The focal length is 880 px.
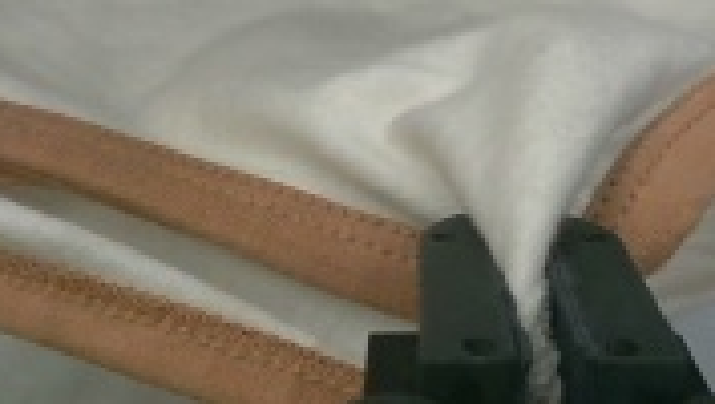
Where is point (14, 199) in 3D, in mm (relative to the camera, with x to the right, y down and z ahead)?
(-52, 0, 140)

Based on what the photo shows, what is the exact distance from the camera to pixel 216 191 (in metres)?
0.13

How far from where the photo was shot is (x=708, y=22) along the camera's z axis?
20.6 centimetres

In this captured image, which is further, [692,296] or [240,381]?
[692,296]

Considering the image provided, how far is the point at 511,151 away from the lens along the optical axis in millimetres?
120

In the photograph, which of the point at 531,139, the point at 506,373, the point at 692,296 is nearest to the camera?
the point at 506,373

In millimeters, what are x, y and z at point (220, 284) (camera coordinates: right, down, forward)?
(-20, 12, 133)

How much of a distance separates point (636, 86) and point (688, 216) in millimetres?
22

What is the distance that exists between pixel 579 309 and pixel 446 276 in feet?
0.05

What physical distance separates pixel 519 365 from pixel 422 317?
0.040ft

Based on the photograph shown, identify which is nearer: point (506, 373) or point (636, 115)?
point (506, 373)

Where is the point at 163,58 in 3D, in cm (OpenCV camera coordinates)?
(-4.2, -3.1, 19.7)

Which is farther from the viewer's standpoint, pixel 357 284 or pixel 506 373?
pixel 357 284

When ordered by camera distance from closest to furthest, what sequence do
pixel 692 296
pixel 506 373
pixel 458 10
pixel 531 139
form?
1. pixel 506 373
2. pixel 531 139
3. pixel 692 296
4. pixel 458 10

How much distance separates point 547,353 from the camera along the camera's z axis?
93mm

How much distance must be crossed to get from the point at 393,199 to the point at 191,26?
0.10 m

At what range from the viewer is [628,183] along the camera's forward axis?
12.8 centimetres

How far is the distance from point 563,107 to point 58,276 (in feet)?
0.26

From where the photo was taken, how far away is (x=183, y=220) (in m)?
0.13

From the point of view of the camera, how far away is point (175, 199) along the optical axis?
5.10 inches

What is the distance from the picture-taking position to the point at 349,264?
0.397 ft

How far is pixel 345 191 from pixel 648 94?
5.0 centimetres

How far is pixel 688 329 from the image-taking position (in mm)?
175
